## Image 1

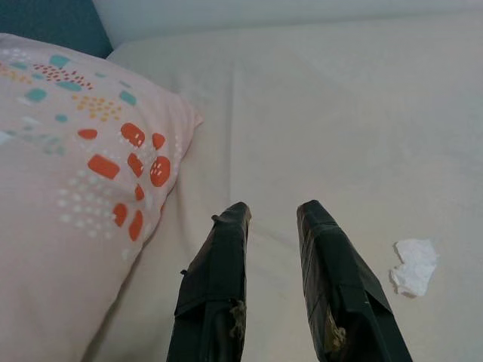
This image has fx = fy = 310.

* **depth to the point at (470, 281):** 0.320 m
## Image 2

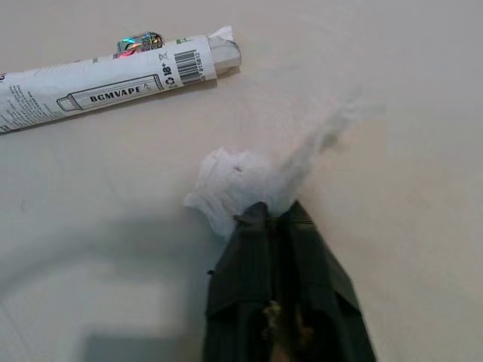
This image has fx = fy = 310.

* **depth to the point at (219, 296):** 0.066 m
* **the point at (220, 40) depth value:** 0.124 m
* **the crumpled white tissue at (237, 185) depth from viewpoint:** 0.105 m
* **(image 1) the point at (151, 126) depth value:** 0.420 m
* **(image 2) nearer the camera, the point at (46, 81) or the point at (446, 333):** the point at (446, 333)
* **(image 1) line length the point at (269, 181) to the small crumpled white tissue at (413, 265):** 0.213 m
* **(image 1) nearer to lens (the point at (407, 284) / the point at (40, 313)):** the point at (40, 313)
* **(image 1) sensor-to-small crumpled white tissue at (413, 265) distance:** 0.338 m
